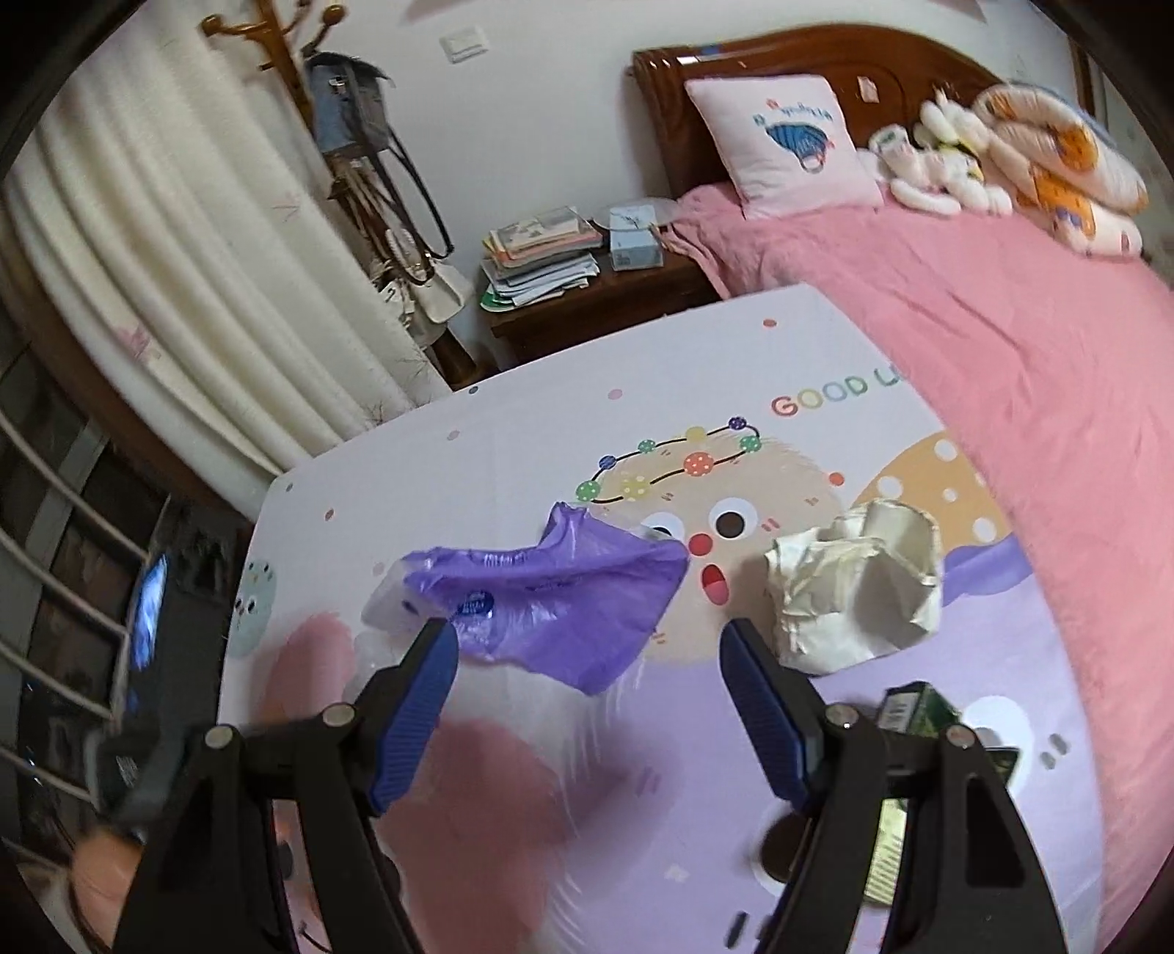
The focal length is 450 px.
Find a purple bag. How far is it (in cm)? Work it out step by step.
Position in the image: (557, 594)
Endpoints: (515, 665), (563, 503)
Span in pixels = √((563 - 515)² + (665 - 503)²) = 169 px
Physical span ≈ 9.4 cm
Depth = focal length × physical span / span in pixels = 450 × 9.4 / 169 = 25.0 cm
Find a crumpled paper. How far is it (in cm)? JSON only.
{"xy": [860, 594], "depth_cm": 16.0}
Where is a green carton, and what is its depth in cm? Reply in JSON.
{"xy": [916, 712], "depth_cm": 13.0}
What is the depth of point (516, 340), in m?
0.87
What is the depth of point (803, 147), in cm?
62.5
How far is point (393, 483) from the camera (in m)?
0.37
